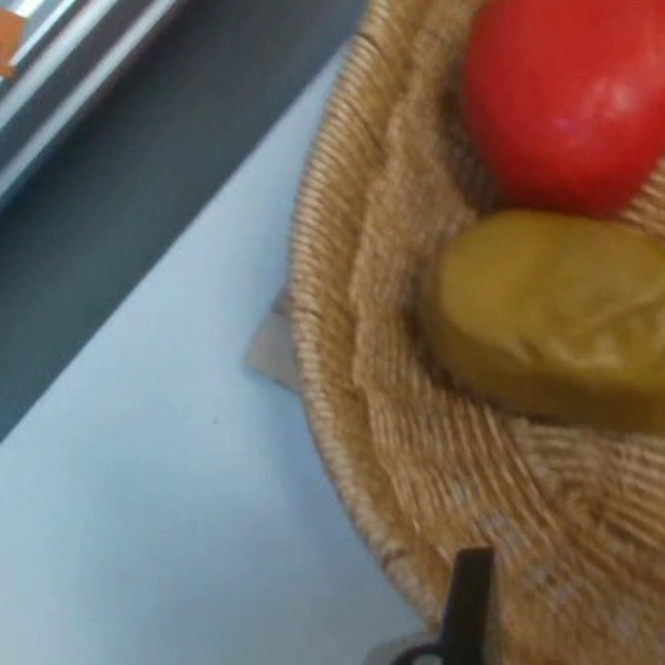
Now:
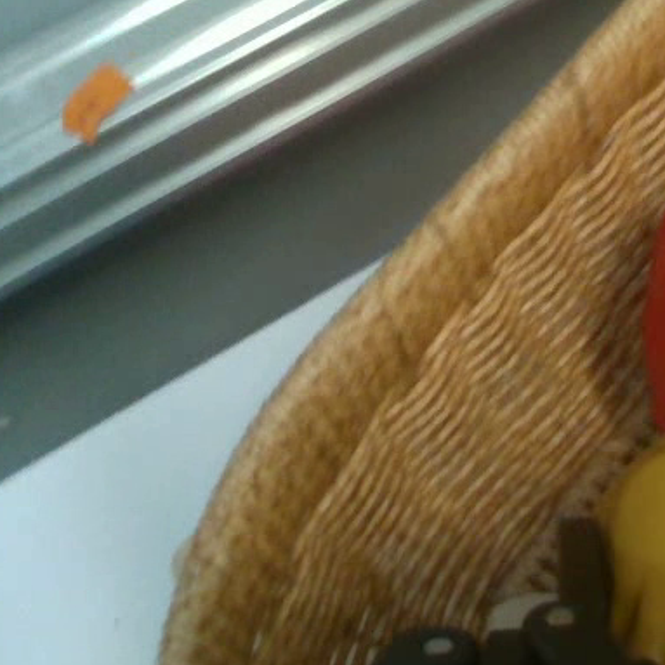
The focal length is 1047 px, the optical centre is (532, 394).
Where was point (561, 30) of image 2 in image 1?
out of view
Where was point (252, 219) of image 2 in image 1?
[164, 100]
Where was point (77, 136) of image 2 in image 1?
out of view
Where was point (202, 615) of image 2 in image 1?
[315, 346]
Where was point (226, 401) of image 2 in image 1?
[232, 237]
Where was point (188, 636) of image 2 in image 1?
[313, 360]
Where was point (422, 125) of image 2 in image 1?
out of view
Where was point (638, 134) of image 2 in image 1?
out of view
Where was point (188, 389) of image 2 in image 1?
[198, 237]
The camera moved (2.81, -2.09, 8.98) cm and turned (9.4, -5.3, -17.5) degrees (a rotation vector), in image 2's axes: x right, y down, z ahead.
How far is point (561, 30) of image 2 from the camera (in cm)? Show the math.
Match in image 1: out of view, so can't triangulate
Depth ≈ 45.3 cm
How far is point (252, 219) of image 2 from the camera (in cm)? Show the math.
Match in image 1: (164, 100)
Lens distortion: small
With the camera's turn undone = (164, 100) rotated by (-9.4, 5.3, 17.5) degrees = (353, 205)
Disparity in x = 353 - 252 = 101 px
Pixels from centre = 353 - 532 = -179 px
Depth = (focal length · move right - pixels from centre · move ahead) / disparity = (1047 · 2.81 - (-179) · 8.98) / 101 = (2942.07 - (-1607.42)) / 101 = 4549.49 / 101 = 45.0 cm
